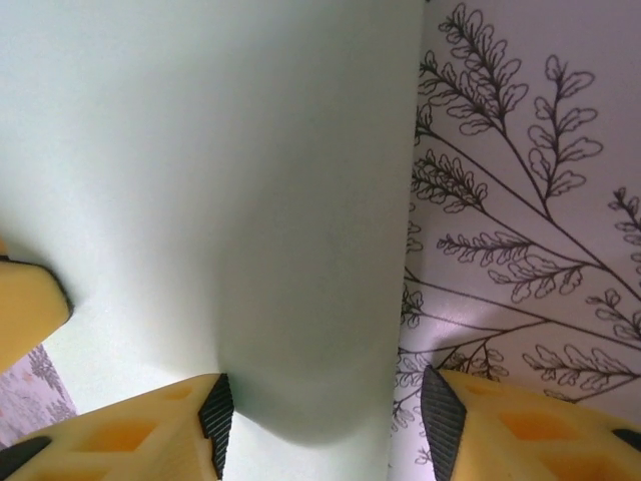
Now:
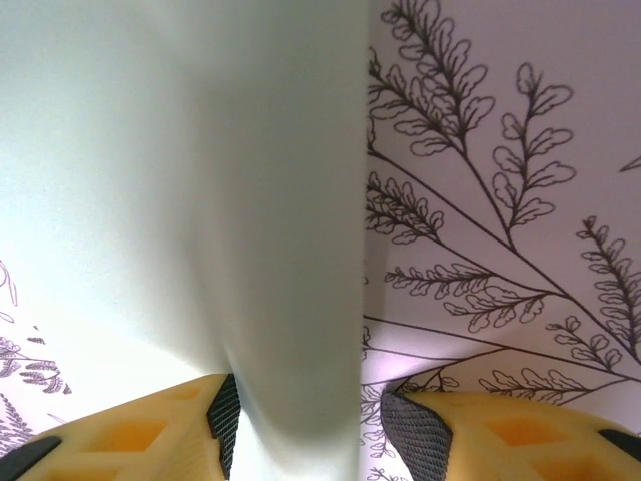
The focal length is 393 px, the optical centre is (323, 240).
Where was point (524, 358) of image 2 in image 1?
[566, 333]
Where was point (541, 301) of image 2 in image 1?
[579, 272]
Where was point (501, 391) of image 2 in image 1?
[545, 369]
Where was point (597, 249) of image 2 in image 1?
[630, 220]
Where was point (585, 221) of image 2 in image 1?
[616, 193]
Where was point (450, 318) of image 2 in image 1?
[494, 286]
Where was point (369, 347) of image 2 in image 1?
[422, 313]
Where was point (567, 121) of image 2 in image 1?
[591, 102]
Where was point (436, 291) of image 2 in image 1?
[481, 258]
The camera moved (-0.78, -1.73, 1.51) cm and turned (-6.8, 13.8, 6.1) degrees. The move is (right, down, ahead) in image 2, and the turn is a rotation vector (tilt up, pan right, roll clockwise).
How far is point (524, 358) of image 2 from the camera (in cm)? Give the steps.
In image 1: (566, 333)
Lens distortion: small
Without the rotation = (566, 333) rotated by (6.8, -13.8, -6.1) degrees = (452, 259)
Disparity in y = 259 − 358 = -99 px
Pixels from centre = 259 − 240 = 19 px
Depth = (focal length × move down − pixels from centre × move ahead) ÷ disparity = (393 × (-1.73) − 19 × 1.51) ÷ (-99) = (-679.89 − 28.69) ÷ (-99) = -708.58 ÷ (-99) = 7.2 cm
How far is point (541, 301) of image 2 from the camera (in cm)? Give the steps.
In image 1: (579, 272)
Lens distortion: small
Without the rotation = (579, 272) rotated by (6.8, -13.8, -6.1) degrees = (460, 205)
Disparity in y = 205 − 301 = -96 px
Pixels from centre = 205 − 240 = -35 px
Depth = (focal length × move down − pixels from centre × move ahead) ÷ disparity = (393 × (-1.73) − (-35) × 1.51) ÷ (-96) = (-679.89 − (-52.85)) ÷ (-96) = -627.04 ÷ (-96) = 6.5 cm
